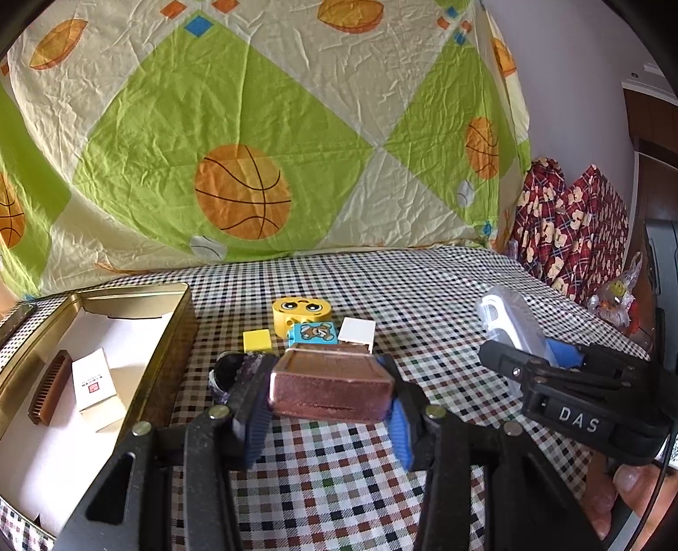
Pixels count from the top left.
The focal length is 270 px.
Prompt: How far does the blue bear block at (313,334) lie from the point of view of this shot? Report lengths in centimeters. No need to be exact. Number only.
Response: 23

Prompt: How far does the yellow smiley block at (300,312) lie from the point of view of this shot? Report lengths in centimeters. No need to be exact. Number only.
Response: 27

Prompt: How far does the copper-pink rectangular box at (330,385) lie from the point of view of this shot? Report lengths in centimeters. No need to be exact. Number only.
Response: 8

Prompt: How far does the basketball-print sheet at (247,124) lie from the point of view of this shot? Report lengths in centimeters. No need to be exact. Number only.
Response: 35

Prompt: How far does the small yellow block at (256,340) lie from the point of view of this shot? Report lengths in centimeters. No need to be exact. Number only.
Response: 22

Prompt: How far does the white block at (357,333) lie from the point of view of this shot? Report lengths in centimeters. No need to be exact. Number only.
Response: 24

